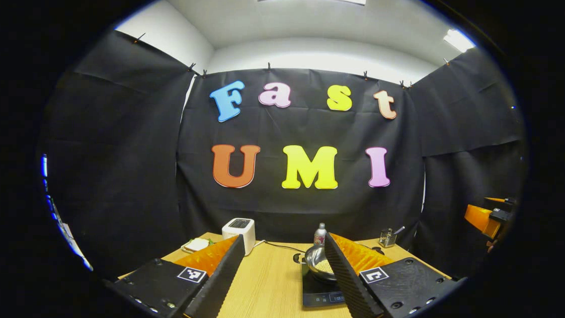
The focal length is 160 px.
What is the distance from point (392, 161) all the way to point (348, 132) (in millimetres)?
377

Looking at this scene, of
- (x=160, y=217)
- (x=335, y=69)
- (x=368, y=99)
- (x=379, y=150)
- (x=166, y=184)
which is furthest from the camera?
(x=335, y=69)

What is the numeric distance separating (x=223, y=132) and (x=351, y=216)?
1.02 metres

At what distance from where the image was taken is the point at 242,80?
1.07m

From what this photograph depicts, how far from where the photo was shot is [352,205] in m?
0.88

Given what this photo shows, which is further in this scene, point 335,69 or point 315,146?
point 335,69

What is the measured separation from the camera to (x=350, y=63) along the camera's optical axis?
3.964ft

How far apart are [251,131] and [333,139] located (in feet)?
1.72

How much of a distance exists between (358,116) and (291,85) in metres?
0.55

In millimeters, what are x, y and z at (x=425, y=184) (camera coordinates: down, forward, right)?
(183, 762, 974)

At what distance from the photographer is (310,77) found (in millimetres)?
1092

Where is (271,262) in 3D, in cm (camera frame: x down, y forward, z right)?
(48.9, 54.3, -5.2)

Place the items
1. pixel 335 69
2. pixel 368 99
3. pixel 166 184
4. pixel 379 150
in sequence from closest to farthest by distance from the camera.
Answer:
pixel 166 184
pixel 379 150
pixel 368 99
pixel 335 69

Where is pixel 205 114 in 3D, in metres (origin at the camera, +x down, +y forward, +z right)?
(-0.358, 0.996, -0.538)

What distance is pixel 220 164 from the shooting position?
0.93 m

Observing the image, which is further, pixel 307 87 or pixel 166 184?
pixel 307 87

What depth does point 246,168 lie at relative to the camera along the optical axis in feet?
3.06

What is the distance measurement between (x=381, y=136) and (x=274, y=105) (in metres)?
0.77

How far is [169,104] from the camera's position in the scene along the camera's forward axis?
2.743ft

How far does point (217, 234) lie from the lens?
2.556 feet

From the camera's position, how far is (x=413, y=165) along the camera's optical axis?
83.2 cm

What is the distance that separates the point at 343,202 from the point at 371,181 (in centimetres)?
23.7
